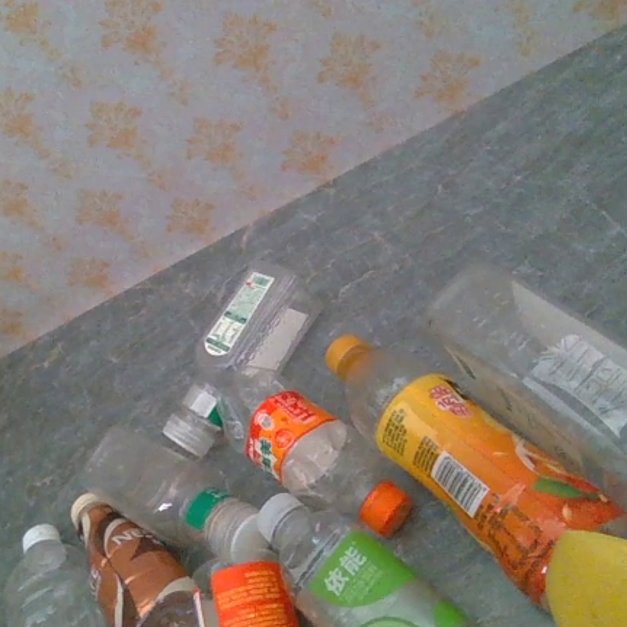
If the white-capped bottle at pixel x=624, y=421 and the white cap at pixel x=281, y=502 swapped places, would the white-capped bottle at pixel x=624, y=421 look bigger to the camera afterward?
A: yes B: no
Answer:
B
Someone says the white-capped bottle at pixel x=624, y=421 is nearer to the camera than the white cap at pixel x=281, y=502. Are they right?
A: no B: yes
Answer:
B
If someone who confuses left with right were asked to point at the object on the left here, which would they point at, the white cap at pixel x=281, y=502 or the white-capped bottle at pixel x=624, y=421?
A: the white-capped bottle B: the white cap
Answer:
A
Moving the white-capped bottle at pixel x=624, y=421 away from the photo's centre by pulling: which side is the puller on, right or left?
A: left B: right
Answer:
B
